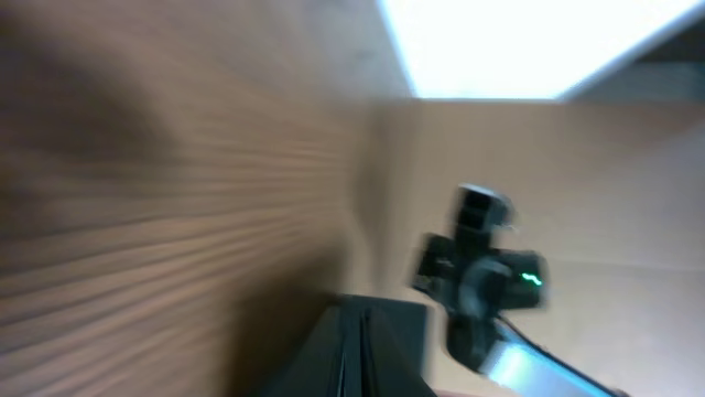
**Please report the distance between the lens and the spot at (225, 285).**
roughly 5.7in

**what depth is the spot at (196, 55) at**
roughly 4.6in

**Tell me the distance between the camera and the spot at (315, 267).**
roughly 9.8in

**What's the range from the camera to the spot at (549, 235)?**
roughly 36.8in

